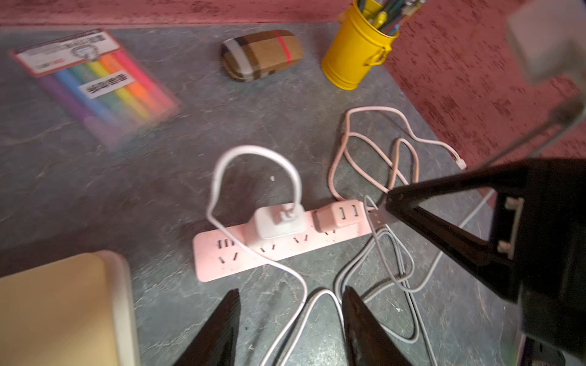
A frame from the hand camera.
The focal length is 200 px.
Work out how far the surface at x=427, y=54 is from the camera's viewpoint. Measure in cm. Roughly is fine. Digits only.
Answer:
54
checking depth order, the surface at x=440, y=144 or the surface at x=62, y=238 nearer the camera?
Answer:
surface at x=62, y=238
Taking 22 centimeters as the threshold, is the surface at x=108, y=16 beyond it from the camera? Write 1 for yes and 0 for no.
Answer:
1
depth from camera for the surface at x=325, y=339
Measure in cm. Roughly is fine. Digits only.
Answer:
24
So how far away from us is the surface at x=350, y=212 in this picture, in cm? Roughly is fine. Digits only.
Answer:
23
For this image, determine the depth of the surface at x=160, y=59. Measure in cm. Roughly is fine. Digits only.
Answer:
30
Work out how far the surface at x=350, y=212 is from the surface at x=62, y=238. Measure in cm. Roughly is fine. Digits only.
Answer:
28
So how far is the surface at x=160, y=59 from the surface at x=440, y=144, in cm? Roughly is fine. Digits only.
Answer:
58
